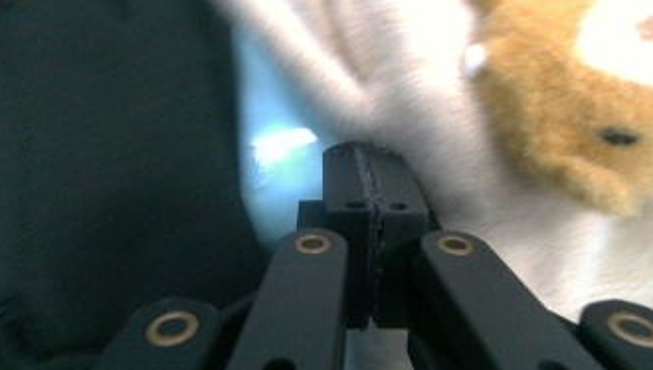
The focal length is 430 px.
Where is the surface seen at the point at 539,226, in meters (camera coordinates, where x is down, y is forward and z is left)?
(0.007, 0.073, -0.037)

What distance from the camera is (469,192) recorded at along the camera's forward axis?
7.3cm

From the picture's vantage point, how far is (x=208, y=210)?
0.325ft

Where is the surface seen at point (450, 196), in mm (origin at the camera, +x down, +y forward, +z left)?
(2, 75, -22)

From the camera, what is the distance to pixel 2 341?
0.10m

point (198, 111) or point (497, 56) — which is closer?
point (497, 56)

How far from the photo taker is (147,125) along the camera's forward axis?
0.321 ft

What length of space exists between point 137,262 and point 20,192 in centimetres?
3.0

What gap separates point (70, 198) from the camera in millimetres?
96

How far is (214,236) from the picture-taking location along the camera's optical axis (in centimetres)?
9.8

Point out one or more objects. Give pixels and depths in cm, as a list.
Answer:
- dark garment (60, 151): 9.6 cm
- tan plush toy (594, 109): 6.3 cm

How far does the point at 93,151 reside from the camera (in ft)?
0.32

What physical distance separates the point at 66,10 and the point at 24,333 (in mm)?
73

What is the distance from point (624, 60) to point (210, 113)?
8.0 centimetres

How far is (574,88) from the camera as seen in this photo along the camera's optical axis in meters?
0.06

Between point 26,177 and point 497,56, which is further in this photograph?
point 26,177
